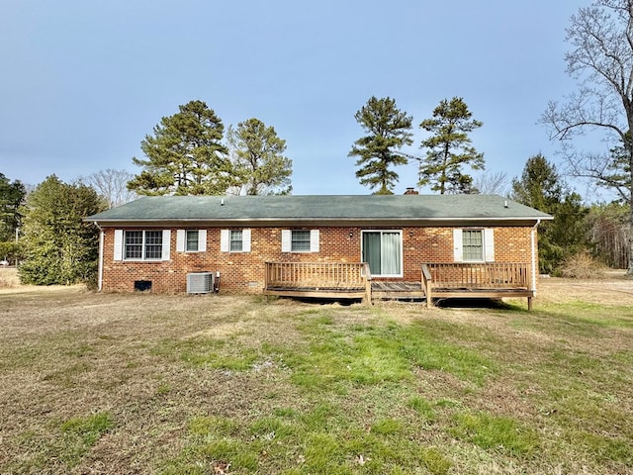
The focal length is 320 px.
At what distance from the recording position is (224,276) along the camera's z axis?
1189 centimetres

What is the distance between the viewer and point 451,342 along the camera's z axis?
5.49 m

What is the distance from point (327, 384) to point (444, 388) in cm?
134

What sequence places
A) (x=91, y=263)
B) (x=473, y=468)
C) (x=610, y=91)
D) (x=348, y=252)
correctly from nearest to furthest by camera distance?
(x=473, y=468)
(x=348, y=252)
(x=91, y=263)
(x=610, y=91)

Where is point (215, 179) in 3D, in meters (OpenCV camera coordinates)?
(-8.25, -4.71, 25.94)

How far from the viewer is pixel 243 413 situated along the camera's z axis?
3.07 m

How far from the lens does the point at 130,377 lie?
12.8 feet

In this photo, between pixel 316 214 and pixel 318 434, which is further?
pixel 316 214

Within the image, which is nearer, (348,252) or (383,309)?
(383,309)

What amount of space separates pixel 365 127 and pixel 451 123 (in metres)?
6.83

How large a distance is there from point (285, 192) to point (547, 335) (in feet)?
77.9

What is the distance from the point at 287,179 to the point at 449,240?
18.9 metres

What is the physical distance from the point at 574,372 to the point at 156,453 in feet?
16.4

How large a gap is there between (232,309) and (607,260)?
3130 cm

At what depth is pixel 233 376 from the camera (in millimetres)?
3973

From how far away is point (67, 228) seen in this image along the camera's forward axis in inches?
575

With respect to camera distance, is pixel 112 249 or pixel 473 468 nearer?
pixel 473 468

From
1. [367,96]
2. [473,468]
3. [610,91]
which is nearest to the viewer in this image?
[473,468]

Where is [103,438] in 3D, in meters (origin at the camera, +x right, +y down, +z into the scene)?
(-1.76, 1.66, 2.63)

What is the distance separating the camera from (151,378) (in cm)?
389

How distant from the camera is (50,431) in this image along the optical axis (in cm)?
271

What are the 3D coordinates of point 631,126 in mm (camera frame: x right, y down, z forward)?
(18419, -6506, 18641)

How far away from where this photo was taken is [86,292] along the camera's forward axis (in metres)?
12.0
